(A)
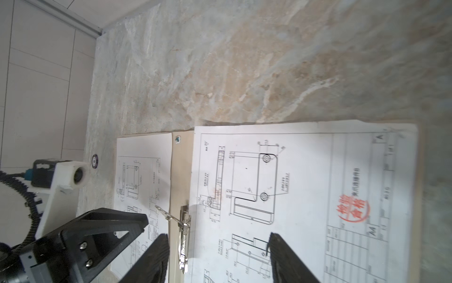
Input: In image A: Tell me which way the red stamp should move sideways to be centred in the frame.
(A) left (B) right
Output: (A)
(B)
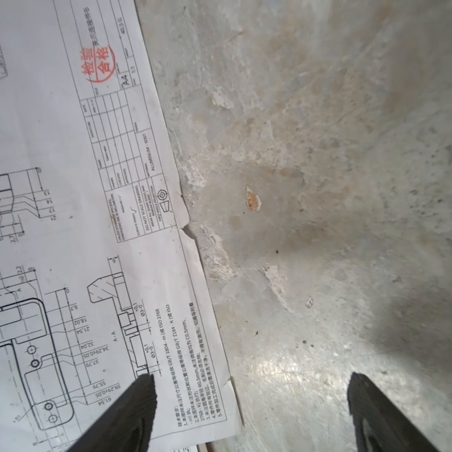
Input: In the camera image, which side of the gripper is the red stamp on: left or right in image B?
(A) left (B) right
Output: (A)
